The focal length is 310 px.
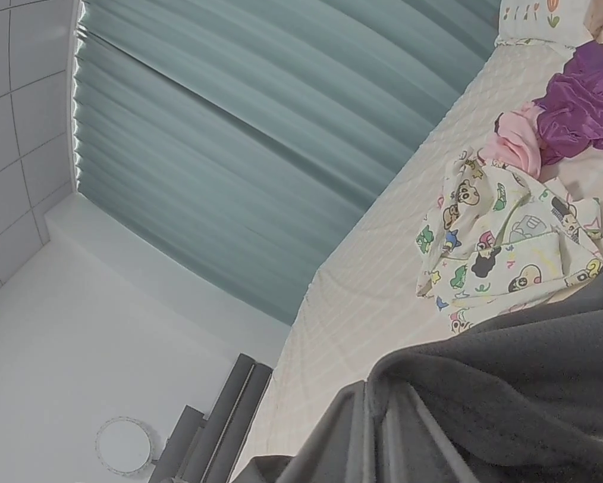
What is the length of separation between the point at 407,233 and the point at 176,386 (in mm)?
2748

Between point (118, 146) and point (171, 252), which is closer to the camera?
point (118, 146)

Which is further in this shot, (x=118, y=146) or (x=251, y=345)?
(x=251, y=345)

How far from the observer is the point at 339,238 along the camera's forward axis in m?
2.20

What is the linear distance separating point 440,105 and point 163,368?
10.101 ft

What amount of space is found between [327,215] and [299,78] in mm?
905

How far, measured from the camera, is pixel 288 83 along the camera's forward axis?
1627 mm

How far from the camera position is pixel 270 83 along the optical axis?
1.67 meters

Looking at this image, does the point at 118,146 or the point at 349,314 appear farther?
the point at 118,146

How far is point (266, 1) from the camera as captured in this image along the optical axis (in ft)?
4.52

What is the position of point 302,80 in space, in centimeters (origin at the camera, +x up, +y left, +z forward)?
(88.4, 2.0, 158.9)

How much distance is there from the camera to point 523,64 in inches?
22.97

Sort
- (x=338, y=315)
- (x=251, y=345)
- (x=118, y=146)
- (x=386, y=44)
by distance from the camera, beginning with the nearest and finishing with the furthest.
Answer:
(x=338, y=315)
(x=386, y=44)
(x=118, y=146)
(x=251, y=345)

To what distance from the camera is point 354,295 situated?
3.214 feet

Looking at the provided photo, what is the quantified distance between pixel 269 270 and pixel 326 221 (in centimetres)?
82.4

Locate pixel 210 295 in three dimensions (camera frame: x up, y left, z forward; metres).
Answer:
(-0.533, 0.904, 3.064)

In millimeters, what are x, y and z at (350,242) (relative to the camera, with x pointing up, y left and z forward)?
(-7, -240, 1512)

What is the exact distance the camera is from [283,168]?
1995 mm

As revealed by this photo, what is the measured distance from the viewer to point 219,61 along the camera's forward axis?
167.9cm

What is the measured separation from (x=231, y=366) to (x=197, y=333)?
464 millimetres

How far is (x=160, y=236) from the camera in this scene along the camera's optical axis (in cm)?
294.9

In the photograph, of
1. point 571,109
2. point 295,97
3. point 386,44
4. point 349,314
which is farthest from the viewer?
point 295,97

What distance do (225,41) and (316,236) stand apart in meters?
1.41
